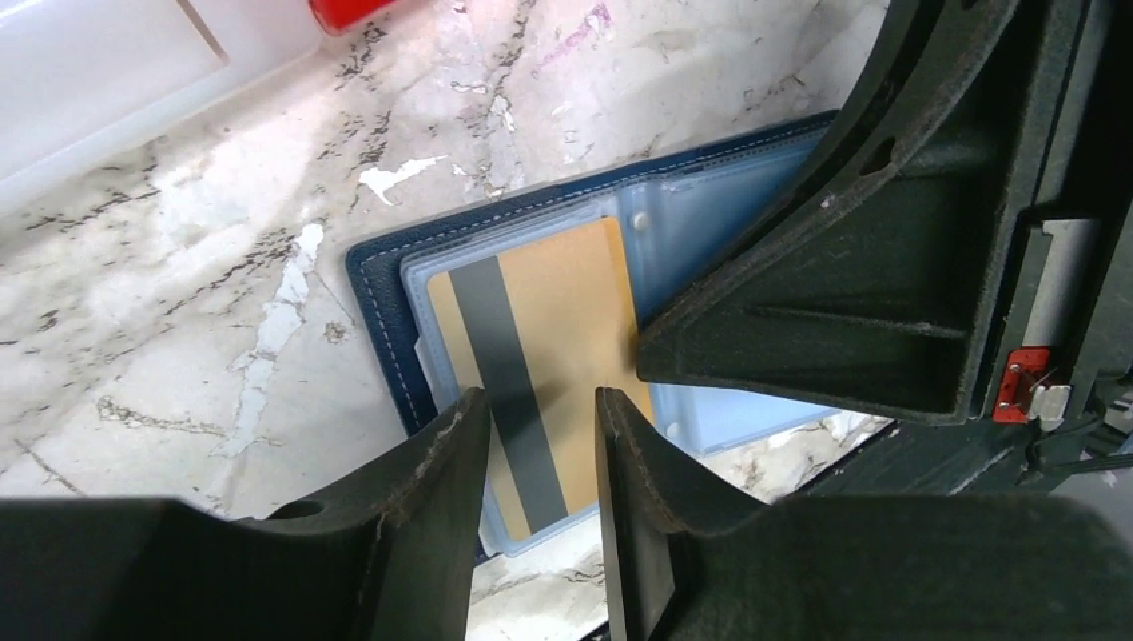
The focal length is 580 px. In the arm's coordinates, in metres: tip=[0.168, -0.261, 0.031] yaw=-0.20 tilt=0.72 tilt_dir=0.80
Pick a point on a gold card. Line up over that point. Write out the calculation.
Gold card: pixel (568, 314)
Where the gripper would land: (523, 381)
Error right in the image ≈ 0.013 m
Error up in the image ≈ 0.019 m
Image right, in the arm's axes = (cos(yaw), sin(yaw)) = (cos(-0.20), sin(-0.20)) = (0.980, -0.199)
Image up, in the arm's axes = (-sin(yaw), cos(yaw)) = (0.199, 0.980)
Move = error right * image right + error up * image up = 0.013 * (0.980, -0.199) + 0.019 * (0.199, 0.980) = (0.017, 0.016) m
Target = tip + move = (0.168, -0.261) + (0.017, 0.016) = (0.185, -0.245) m
Length of the move = sqrt(0.017^2 + 0.016^2) = 0.023 m
Already lined up (within 0.02 m)? 0.023 >= 0.02, so no
